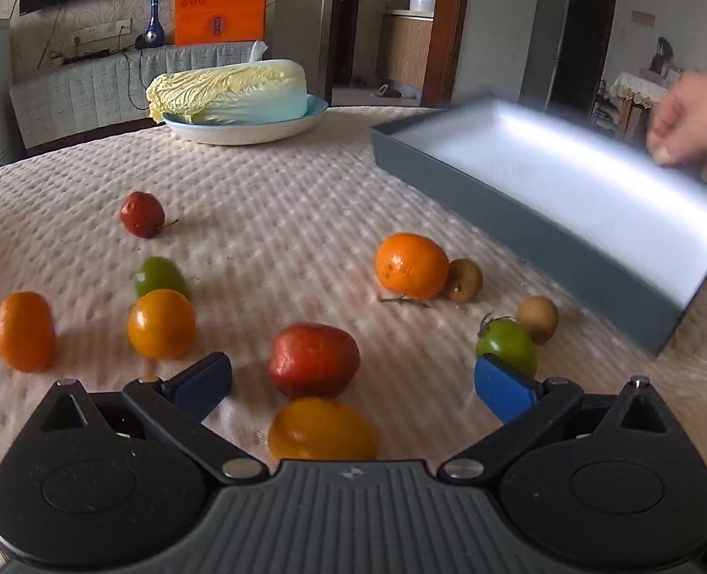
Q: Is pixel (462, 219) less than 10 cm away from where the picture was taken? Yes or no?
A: No.
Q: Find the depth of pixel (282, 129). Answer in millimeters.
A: Its depth is about 368 mm.
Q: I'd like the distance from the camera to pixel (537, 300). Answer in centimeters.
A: I'd say 18.3 cm.
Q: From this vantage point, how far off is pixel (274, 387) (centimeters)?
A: Looks like 15.5 cm.
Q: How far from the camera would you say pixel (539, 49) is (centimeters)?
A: It's roughly 255.7 cm from the lens.
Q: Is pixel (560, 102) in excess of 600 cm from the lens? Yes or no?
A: No.
